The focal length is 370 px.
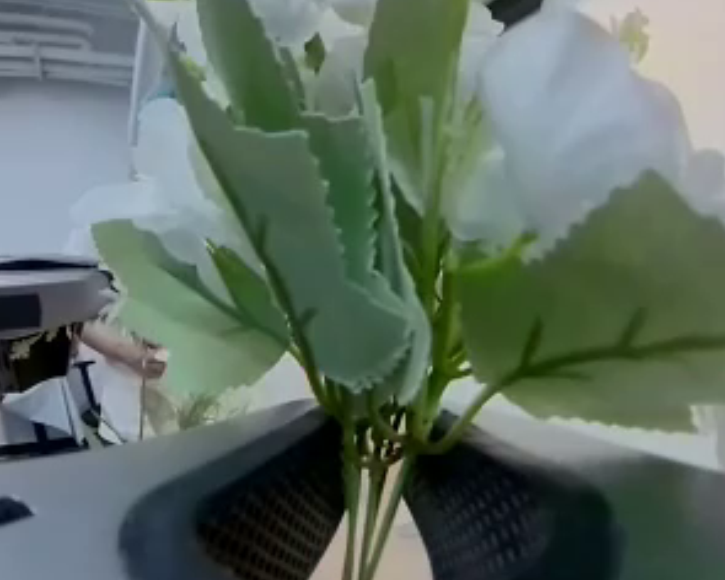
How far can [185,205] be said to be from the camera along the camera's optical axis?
0.293ft

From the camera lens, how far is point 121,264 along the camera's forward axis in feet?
0.33

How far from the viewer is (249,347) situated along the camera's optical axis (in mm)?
103

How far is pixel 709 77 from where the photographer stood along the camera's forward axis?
1.527 feet

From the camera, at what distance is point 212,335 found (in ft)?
0.34

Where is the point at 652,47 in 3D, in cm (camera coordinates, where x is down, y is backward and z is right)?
(-47.2, -53.1, 60.5)

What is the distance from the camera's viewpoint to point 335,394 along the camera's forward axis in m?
0.10

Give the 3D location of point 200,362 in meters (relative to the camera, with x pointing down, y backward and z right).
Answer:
(0.022, -0.107, -0.047)

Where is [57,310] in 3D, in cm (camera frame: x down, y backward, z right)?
(2.0, -19.4, -18.4)

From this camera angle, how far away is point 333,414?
0.329 feet

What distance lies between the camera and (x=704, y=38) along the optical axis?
17.46 inches

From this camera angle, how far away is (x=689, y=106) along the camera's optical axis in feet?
1.69
